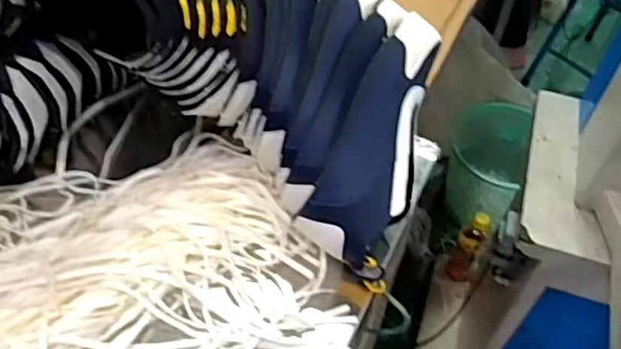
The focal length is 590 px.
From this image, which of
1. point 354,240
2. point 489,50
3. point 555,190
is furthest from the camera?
point 489,50

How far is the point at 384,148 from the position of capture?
0.515 m

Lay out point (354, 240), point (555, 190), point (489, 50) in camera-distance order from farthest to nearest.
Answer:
point (489, 50)
point (555, 190)
point (354, 240)

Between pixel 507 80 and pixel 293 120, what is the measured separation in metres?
1.176

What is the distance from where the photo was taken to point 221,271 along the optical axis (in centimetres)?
54.1

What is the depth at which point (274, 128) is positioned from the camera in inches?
20.42

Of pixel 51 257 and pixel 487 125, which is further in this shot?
pixel 487 125

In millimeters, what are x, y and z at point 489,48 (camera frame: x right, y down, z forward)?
(471, -332, 1563)

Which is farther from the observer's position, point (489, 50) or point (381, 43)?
point (489, 50)

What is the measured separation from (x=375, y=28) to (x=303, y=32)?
0.067 m

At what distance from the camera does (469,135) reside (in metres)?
1.636

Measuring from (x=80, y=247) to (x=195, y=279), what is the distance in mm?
104

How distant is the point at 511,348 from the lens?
36.13 inches

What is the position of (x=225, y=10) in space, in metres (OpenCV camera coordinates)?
(-0.074, -0.143, 0.517)

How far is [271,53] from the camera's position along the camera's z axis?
1.686 ft

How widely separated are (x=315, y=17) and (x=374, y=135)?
121 mm

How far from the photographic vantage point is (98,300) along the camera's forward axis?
505 millimetres

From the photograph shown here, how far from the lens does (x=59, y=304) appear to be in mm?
500

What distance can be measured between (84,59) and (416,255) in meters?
1.066

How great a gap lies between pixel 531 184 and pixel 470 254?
21.07 inches

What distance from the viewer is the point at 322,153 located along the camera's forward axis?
0.491 m

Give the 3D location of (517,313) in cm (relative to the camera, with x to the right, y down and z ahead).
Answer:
(30.2, 20.2, 86.4)

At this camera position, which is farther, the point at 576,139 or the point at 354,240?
the point at 576,139
